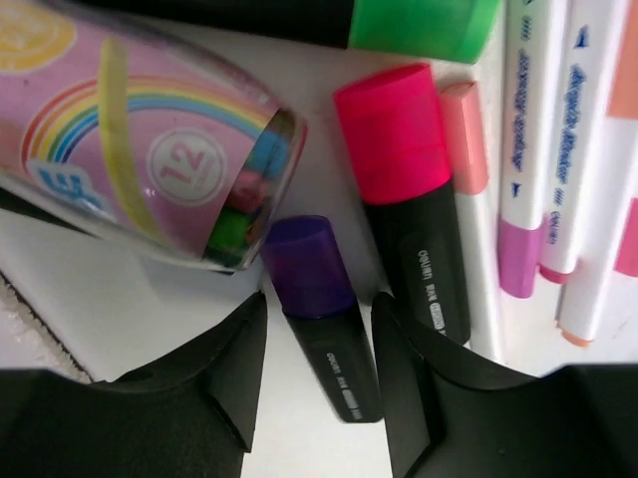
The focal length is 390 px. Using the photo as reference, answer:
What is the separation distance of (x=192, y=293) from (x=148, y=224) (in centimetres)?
7.0

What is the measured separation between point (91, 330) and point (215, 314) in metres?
0.052

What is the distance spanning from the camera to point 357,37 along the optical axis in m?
0.090

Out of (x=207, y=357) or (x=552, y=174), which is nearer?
(x=207, y=357)

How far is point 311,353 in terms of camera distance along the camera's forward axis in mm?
137

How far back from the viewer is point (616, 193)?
11.9 centimetres

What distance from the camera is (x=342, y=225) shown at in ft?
0.429

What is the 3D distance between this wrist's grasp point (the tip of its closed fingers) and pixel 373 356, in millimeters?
30

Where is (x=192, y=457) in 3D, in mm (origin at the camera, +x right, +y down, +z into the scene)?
(-22, 35, 63)

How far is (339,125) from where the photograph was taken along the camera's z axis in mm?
112

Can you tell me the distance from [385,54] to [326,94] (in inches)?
0.72

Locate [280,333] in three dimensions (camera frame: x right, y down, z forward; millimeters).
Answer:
(-18, 36, 158)

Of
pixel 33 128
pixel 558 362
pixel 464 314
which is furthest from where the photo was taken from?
pixel 558 362

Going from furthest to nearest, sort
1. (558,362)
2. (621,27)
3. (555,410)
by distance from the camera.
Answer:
(558,362) > (621,27) > (555,410)

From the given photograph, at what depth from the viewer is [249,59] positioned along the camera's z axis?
0.337 feet

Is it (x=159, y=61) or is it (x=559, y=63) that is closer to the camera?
(x=159, y=61)

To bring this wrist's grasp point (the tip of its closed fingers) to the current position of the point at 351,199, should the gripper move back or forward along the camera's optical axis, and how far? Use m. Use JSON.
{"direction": "back", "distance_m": 0.023}

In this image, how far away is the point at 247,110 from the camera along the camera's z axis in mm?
79

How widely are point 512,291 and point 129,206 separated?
4.98 inches

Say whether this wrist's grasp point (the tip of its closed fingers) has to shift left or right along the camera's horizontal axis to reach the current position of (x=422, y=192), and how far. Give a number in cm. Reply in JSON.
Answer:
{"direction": "right", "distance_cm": 3.0}

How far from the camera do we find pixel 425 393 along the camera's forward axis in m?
0.073

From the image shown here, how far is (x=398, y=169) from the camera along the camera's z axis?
106 mm

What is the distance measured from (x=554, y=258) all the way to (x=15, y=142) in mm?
151

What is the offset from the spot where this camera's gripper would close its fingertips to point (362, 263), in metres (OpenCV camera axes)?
(0.016, -0.015, -0.009)

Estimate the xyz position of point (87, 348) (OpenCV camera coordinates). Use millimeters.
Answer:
(-99, 43, 161)

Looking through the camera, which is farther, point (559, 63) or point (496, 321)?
point (496, 321)

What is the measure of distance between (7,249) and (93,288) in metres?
0.030
